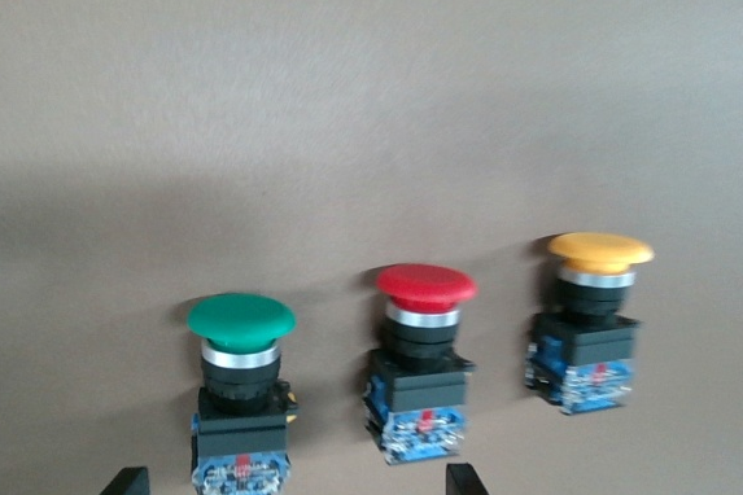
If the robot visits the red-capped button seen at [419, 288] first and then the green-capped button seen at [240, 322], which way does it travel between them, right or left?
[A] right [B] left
[B] left
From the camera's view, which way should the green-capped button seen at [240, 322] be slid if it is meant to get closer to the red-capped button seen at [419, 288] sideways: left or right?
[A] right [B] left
[A] right
